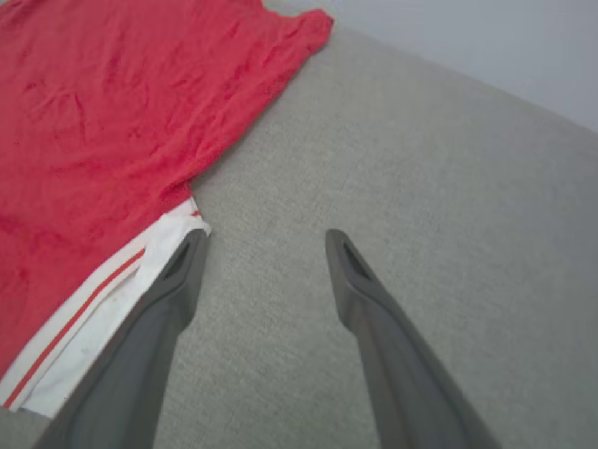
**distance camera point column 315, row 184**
approx. 23.6 centimeters

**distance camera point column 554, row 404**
approx. 19.6 centimeters

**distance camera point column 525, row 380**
approx. 20.0 centimeters

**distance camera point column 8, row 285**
approx. 17.1 centimeters

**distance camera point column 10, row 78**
approx. 23.4 centimeters

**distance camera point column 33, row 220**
approx. 18.8 centimeters

